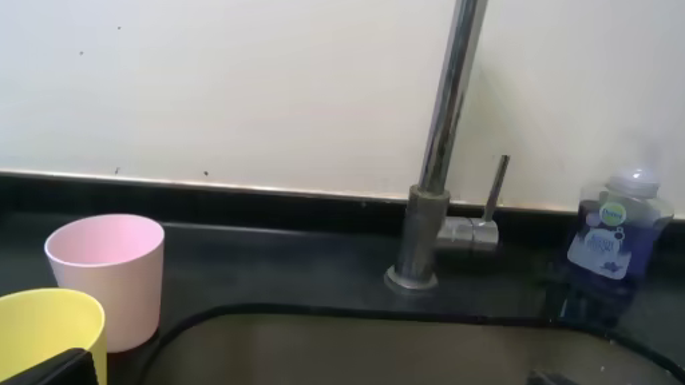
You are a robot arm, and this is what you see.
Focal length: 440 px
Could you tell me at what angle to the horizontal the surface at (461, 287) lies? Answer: 0°
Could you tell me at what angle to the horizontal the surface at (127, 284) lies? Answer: 88°
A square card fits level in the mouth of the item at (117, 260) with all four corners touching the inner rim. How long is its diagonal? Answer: 6.5 cm
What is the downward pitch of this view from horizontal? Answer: 24°
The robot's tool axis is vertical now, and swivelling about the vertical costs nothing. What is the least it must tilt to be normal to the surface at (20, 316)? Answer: 77°
